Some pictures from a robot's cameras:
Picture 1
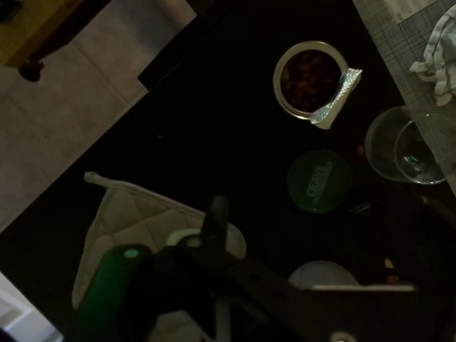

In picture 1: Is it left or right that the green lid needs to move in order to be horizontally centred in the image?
Left
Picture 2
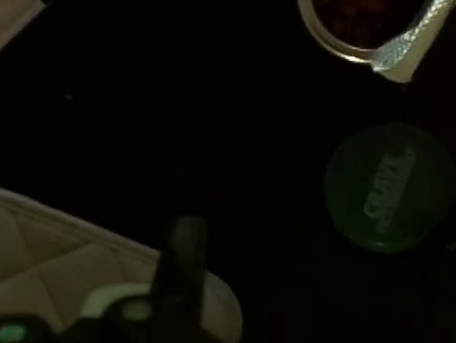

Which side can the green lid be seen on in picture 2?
Right
